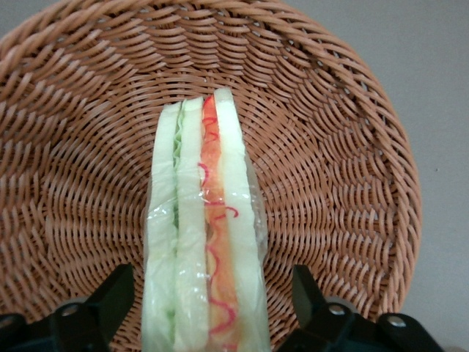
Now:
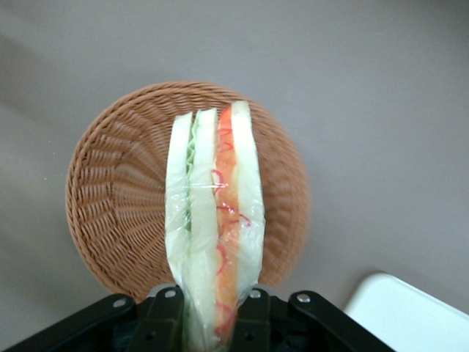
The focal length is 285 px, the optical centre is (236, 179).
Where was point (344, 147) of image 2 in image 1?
[448, 160]
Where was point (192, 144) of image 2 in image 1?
moved
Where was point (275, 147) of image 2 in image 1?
[369, 146]
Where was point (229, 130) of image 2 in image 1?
moved
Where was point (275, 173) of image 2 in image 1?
[350, 192]
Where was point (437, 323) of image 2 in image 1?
out of view
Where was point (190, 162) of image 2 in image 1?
moved
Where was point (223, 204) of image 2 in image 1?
moved
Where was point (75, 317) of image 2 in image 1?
on the gripper
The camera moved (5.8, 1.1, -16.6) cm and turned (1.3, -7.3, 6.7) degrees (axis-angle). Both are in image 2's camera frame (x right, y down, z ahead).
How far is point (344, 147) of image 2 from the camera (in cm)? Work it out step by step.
In image 1: (448, 160)
Lens distortion: small
Corrected for the turn = (448, 160) rotated by (-1.3, 7.3, -6.7) degrees = (506, 135)
Shift in x = 506 - 344 = 162 px
Pixels from centre = 506 - 236 = 270 px
Depth = (focal length × move right - pixels from centre × move ahead) / shift = (285 × 5.8 - 270 × (-16.6)) / 162 = (1653 - (-4482)) / 162 = 6135 / 162 = 37.9 cm
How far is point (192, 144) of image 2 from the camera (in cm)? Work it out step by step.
In image 1: it moved, so can't triangulate
Estimated depth ≈ 14.5 cm
